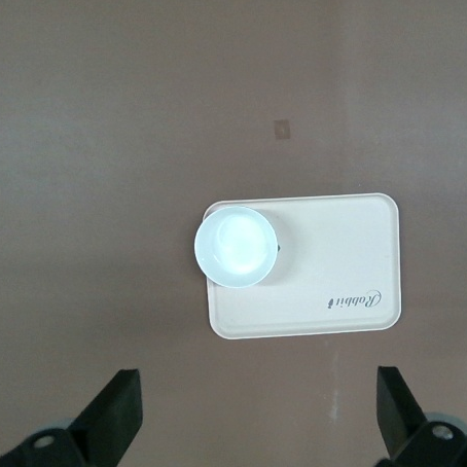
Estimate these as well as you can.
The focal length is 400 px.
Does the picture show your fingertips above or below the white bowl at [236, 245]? below
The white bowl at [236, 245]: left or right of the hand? left
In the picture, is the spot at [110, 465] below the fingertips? yes
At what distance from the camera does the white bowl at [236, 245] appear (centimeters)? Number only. 60.5
